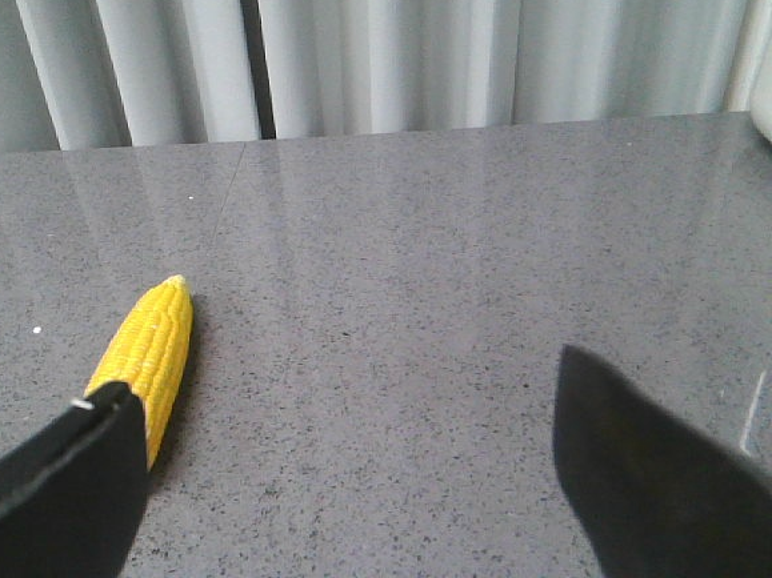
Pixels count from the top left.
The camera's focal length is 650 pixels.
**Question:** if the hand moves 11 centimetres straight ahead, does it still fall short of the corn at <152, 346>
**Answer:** yes

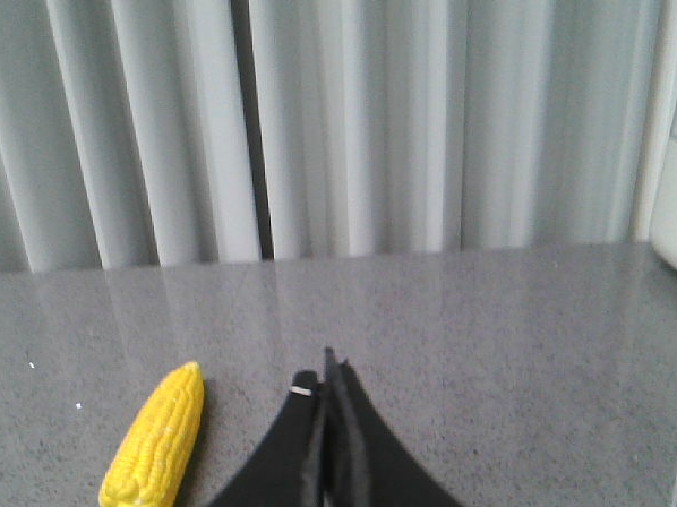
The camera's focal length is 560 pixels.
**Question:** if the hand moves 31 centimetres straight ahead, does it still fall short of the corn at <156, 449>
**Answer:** no

